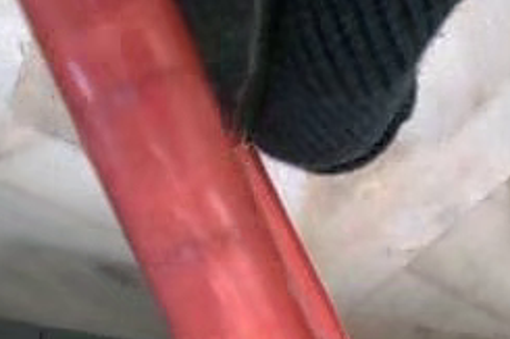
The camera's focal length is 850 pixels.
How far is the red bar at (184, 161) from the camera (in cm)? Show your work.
Actual size ≈ 1.0 cm
Opposite edges: (109, 198), (234, 137)
Size in pixels = sqrt((234 - 109)^2 + (198 - 137)^2) = 139 px
Depth = focal length * actual size / size in pixels = 850 * 1.0 / 139 = 6.1 cm
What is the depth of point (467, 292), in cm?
96.7
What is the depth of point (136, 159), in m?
0.06
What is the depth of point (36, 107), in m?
0.86
